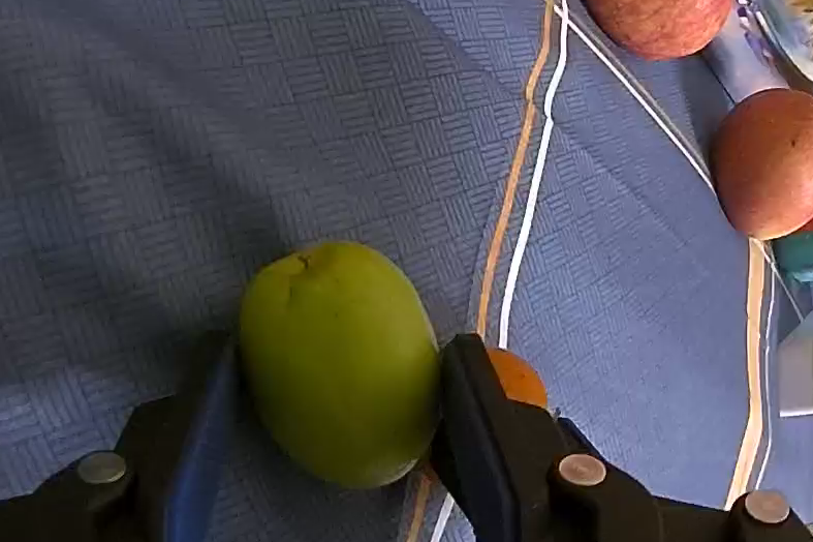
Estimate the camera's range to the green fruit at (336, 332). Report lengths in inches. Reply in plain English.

The z-distance from the camera to the green fruit at (336, 332) is 4.3 in.

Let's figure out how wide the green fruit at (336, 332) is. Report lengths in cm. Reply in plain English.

The green fruit at (336, 332) is approximately 3.6 cm in width.

